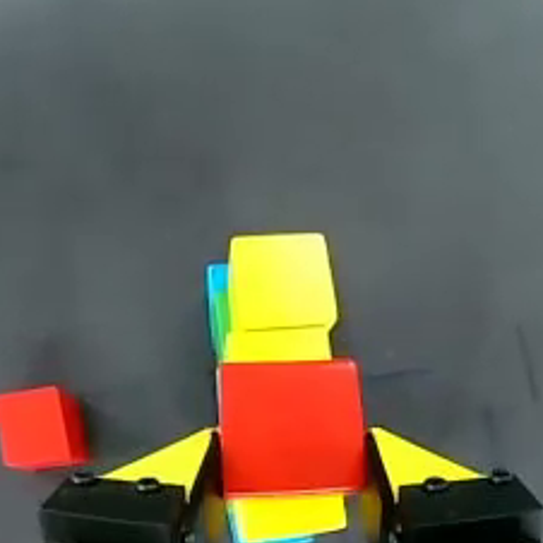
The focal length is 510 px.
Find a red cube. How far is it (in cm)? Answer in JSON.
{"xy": [289, 426], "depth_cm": 10.9}
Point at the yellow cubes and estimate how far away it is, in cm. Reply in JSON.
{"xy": [284, 282], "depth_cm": 15.3}
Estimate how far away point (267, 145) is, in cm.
28.6
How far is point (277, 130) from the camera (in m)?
0.292
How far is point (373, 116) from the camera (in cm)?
31.0
